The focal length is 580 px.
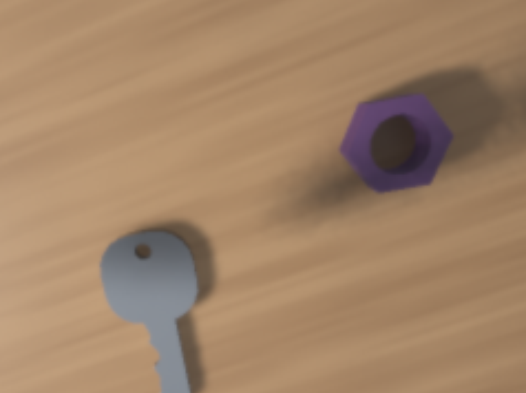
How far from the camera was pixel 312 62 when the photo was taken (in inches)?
5.34

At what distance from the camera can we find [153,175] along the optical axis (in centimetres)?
13.7

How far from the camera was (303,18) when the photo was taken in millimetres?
134

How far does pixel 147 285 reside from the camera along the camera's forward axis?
13.8cm

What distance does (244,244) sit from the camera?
0.464 ft
